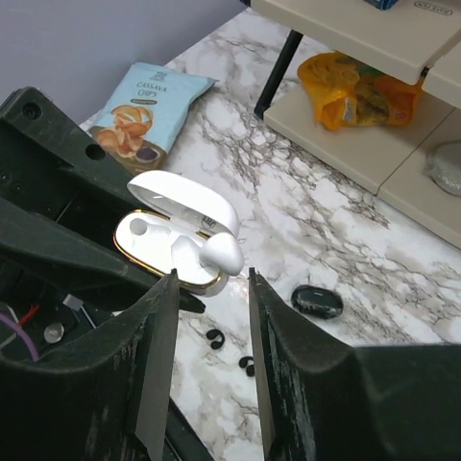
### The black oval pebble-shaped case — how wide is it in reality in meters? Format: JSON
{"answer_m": 0.04}

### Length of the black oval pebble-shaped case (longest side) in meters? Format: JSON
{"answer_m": 0.07}

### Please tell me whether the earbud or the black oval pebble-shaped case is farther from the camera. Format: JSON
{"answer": "black oval pebble-shaped case"}

